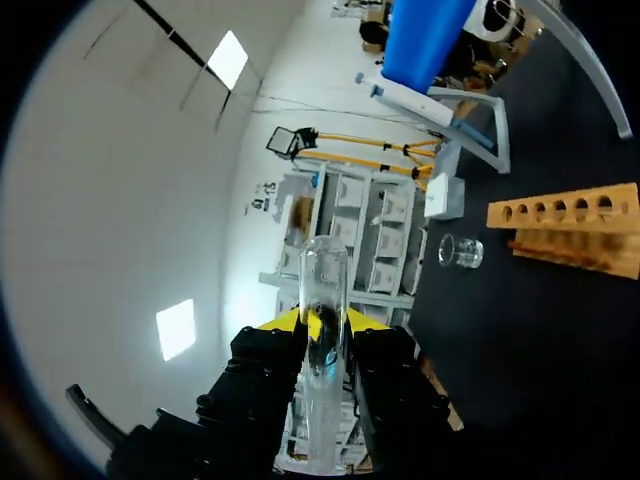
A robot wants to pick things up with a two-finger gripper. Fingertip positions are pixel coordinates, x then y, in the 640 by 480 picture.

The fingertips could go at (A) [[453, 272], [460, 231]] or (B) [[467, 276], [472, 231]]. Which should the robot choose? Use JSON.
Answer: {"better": "A", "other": "misses"}

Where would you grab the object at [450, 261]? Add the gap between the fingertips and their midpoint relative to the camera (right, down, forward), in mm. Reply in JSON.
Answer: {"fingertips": [[454, 272], [461, 231]], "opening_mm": 84, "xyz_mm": [274, 38, 366]}

